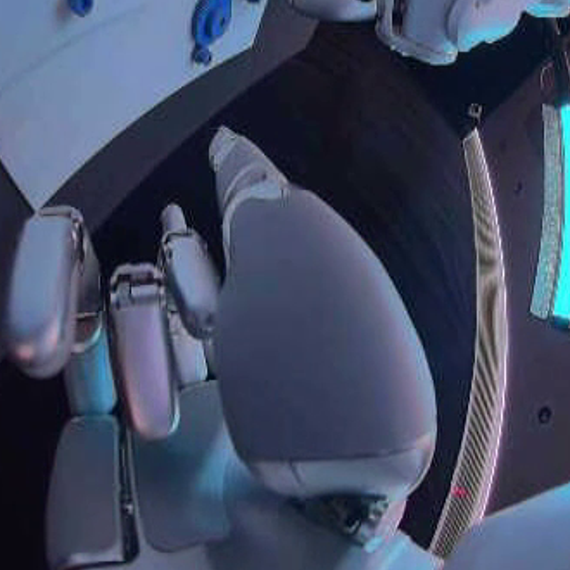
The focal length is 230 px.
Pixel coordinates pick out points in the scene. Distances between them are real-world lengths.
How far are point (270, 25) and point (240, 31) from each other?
11.5 centimetres

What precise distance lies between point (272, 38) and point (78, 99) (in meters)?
0.42

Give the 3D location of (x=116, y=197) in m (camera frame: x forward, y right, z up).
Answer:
(0.262, -0.238, 0.095)

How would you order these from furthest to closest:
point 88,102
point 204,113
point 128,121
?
point 204,113 → point 128,121 → point 88,102

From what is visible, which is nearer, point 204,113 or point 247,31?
point 247,31

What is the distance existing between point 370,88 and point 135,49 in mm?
1529

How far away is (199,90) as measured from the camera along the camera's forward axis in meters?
0.28

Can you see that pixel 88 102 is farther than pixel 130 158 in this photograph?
No

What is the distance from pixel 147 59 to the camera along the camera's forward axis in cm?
15.2

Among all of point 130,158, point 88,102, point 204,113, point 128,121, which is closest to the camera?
point 88,102

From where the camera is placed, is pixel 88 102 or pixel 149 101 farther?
pixel 149 101

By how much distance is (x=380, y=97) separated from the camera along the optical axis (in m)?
1.24

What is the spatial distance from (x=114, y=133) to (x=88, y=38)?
107 millimetres

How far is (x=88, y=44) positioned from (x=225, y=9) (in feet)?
0.54

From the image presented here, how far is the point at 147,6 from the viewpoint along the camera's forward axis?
4.25 inches

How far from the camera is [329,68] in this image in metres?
1.15

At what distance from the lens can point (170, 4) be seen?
0.13 meters

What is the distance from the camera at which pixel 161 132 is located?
26.7 centimetres

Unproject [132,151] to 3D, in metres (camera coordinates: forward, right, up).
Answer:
(0.232, -0.194, 0.135)

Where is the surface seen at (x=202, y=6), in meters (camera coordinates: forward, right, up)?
(0.154, -0.075, 0.227)

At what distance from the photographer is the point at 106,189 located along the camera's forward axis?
226 mm

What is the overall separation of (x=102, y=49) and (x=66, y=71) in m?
0.03

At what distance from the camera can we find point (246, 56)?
336 millimetres
